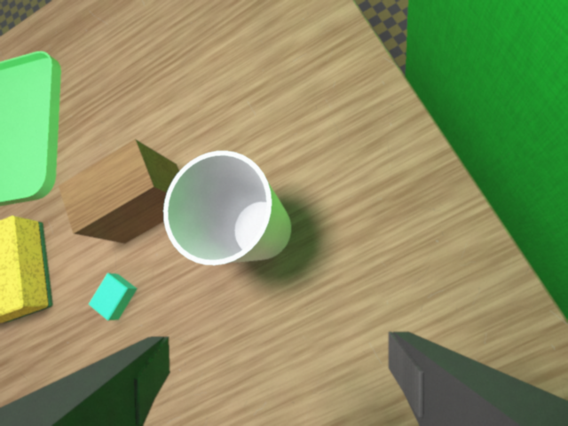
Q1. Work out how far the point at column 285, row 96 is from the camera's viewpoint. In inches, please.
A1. 16.5 inches

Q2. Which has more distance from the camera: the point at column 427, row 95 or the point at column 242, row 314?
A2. the point at column 427, row 95

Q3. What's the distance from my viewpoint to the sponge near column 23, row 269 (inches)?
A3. 16.6 inches

